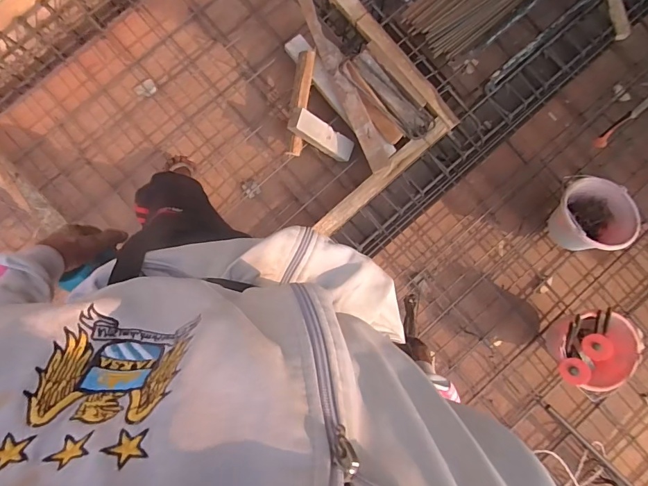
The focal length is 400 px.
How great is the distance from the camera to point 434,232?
1.490 metres

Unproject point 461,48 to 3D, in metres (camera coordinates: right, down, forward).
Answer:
(0.489, -0.694, 1.412)

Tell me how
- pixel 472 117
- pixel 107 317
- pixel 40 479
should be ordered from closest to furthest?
pixel 40 479, pixel 107 317, pixel 472 117

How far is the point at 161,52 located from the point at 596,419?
2096 mm

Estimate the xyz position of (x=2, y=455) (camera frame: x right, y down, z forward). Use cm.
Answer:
(-11.0, 7.3, 13.6)

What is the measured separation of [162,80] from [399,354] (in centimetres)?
149.5

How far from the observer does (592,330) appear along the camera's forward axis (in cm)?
125.2

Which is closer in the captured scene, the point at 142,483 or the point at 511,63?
the point at 142,483

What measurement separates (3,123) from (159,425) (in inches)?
69.95

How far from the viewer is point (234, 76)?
1467 millimetres

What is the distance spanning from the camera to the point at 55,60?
157.7 centimetres

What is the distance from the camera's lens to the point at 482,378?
1463 mm

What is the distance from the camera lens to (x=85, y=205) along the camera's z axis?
4.848 feet

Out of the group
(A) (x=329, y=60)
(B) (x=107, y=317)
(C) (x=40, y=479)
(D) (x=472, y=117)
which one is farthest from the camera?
(D) (x=472, y=117)

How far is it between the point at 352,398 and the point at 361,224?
146.4cm

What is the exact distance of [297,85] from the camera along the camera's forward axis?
1332 millimetres

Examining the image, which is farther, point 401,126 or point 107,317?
point 401,126

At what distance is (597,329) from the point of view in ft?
4.100

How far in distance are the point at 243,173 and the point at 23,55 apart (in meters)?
0.957

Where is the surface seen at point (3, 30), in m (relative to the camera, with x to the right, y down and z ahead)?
(-1.132, -0.749, 1.399)

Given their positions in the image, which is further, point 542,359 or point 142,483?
point 542,359

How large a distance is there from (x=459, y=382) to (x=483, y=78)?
1.119m

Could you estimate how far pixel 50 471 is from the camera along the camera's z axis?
133 millimetres
